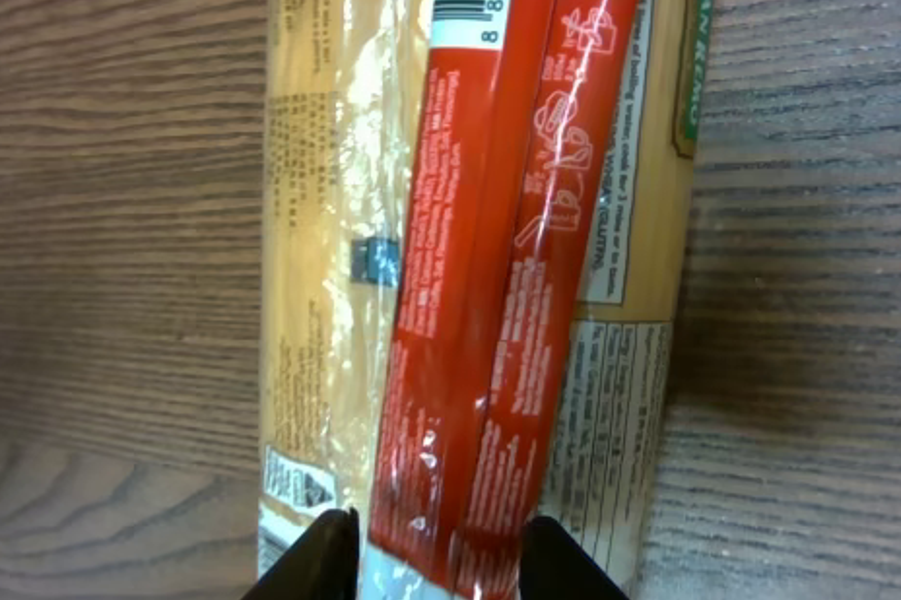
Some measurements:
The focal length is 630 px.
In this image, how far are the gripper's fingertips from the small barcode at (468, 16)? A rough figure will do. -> 8cm.
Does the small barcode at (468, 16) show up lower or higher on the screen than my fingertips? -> Higher.
